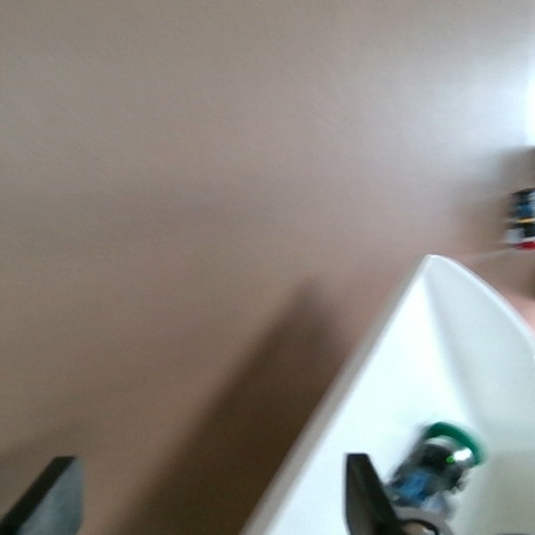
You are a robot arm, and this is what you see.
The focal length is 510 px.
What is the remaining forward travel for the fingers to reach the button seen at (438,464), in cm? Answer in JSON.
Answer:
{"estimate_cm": 17.6}
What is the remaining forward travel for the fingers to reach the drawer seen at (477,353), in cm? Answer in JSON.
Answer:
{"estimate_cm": 22.1}
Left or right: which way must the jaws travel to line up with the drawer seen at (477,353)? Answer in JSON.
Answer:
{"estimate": "right"}
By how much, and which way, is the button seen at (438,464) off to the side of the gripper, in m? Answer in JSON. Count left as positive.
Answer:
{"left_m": -0.143}
